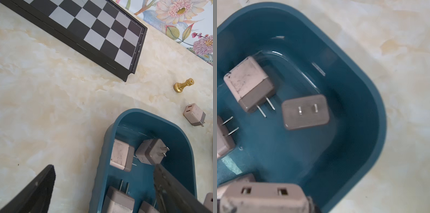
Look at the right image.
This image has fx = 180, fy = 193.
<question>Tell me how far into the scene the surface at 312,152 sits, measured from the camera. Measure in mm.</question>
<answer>209 millimetres</answer>
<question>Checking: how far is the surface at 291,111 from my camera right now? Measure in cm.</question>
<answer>17.6 centimetres</answer>
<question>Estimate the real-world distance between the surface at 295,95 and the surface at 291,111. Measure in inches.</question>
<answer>1.6 inches</answer>
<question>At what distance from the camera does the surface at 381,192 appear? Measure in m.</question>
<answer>0.218 metres</answer>
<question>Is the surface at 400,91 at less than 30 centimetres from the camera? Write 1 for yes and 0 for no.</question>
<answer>1</answer>
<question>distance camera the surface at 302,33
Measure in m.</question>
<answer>0.175 metres</answer>
